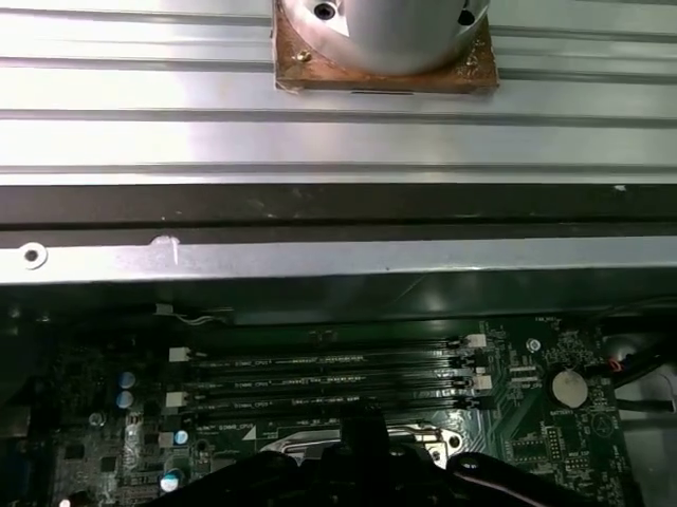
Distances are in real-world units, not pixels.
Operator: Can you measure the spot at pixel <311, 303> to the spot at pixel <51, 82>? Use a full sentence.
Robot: The real-world distance between the spot at pixel <311, 303> and the spot at pixel <51, 82> is approximately 23.6 cm.
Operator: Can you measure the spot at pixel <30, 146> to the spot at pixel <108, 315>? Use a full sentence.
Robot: The real-world distance between the spot at pixel <30, 146> and the spot at pixel <108, 315> is approximately 15.2 cm.
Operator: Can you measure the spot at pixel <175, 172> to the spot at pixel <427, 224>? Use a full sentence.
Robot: The real-world distance between the spot at pixel <175, 172> and the spot at pixel <427, 224> is approximately 21.8 cm.
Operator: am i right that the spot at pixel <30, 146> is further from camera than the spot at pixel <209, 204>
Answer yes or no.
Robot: yes
